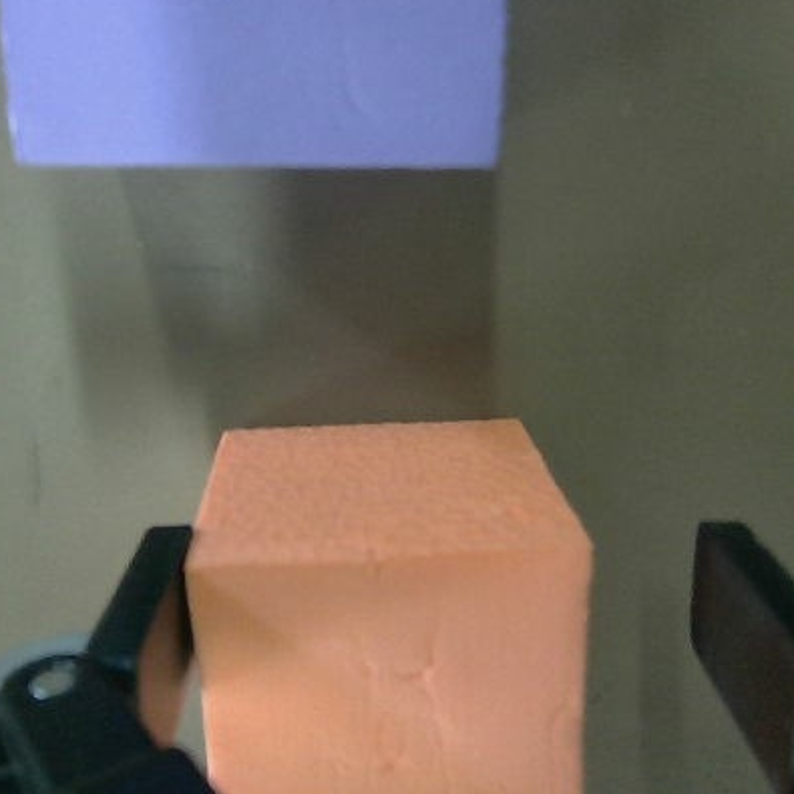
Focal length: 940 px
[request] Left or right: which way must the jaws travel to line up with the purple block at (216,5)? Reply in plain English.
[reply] With respect to the fingers, the purple block at (216,5) is located on the left.
